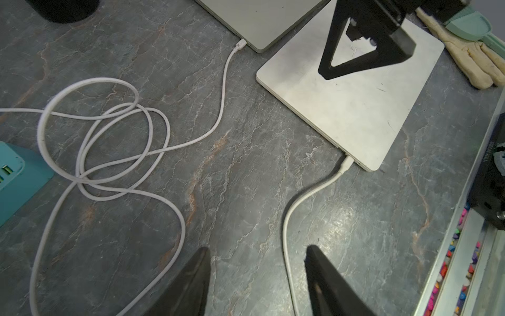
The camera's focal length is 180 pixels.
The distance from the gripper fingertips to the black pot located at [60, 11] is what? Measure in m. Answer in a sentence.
The gap between the jaw tips and the black pot located at [60, 11] is about 0.410 m.

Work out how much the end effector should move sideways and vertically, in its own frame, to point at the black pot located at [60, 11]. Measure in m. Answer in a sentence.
In the gripper's own frame, pointing the fingers straight at the black pot located at [60, 11] calls for a shift of 0.283 m left and 0.147 m up.

